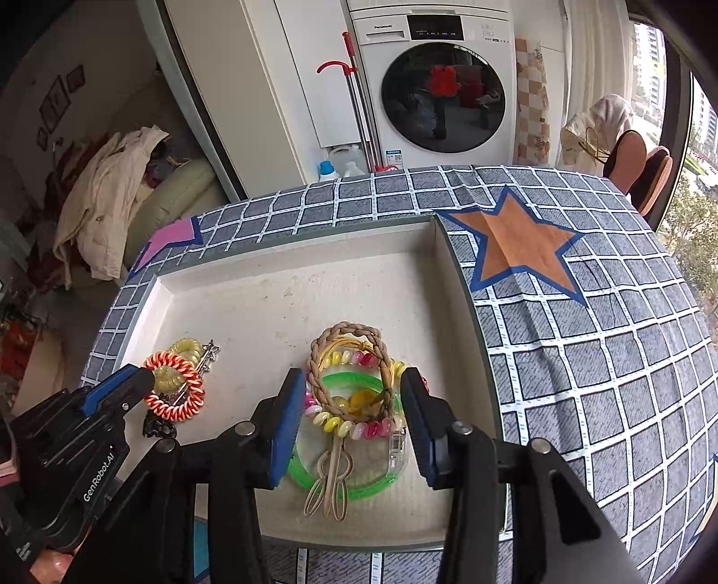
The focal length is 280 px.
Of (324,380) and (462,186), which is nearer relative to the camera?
(324,380)

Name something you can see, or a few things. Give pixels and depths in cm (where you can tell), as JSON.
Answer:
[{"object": "braided tan cord bracelet", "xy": [349, 366]}, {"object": "grey-blue white-grid cloth", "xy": [584, 360], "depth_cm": 13.9}, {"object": "shallow white tray", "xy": [287, 269], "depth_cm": 24.3}, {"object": "green plastic bangle", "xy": [363, 492]}]

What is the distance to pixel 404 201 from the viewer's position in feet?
0.909

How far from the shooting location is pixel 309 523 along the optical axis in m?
0.121

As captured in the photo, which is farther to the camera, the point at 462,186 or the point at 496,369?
the point at 462,186

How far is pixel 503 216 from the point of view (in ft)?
0.770

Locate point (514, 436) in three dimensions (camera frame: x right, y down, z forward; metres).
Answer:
(0.095, 0.075, 0.128)

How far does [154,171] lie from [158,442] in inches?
45.41

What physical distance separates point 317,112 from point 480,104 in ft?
2.204

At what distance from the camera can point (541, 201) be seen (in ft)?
0.776

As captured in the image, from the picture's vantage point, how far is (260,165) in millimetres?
880

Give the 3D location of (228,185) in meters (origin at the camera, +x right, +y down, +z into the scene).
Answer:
(-0.503, -0.496, 0.976)

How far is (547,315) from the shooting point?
165 millimetres

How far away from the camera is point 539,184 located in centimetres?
25.2

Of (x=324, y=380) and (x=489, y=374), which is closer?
(x=489, y=374)

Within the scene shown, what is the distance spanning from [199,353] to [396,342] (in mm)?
151

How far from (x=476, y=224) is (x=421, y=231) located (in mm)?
69

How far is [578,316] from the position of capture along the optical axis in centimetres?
15.7
